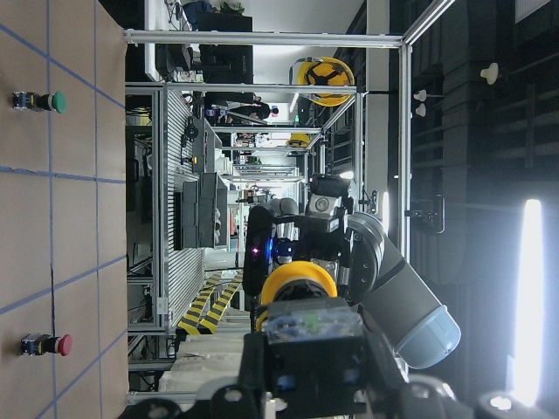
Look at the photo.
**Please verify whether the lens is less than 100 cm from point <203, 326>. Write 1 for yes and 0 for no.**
0

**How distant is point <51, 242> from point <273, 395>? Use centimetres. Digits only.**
85

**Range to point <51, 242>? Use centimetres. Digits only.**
84

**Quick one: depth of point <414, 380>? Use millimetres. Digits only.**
112

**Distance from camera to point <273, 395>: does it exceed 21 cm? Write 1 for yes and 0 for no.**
0

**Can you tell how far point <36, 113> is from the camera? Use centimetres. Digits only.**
78

